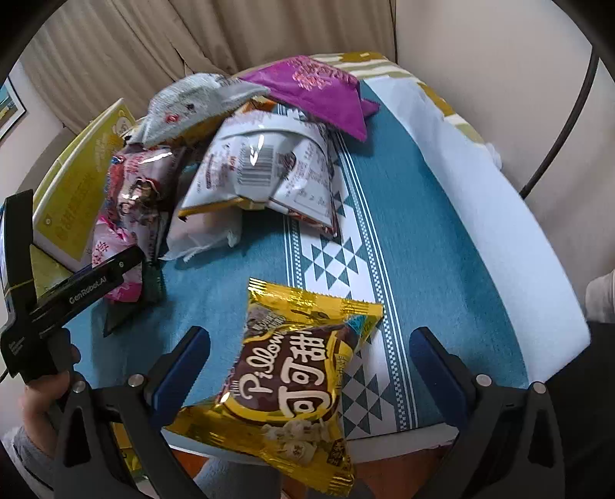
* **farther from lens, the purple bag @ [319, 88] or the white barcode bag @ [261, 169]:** The purple bag.
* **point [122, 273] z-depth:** 14.9 cm.
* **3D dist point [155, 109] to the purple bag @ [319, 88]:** 14.0 cm.
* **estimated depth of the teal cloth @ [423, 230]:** 15.4 cm.
